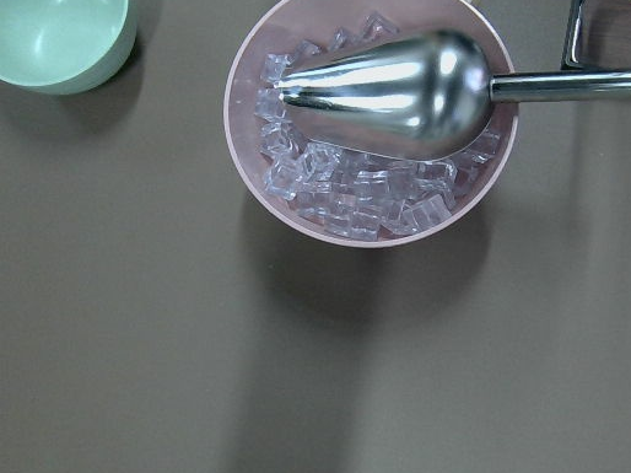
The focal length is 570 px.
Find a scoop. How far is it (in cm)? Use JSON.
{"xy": [413, 96], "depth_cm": 36.4}
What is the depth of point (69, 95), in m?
0.491
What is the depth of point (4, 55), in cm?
46.5
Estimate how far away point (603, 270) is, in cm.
45.0
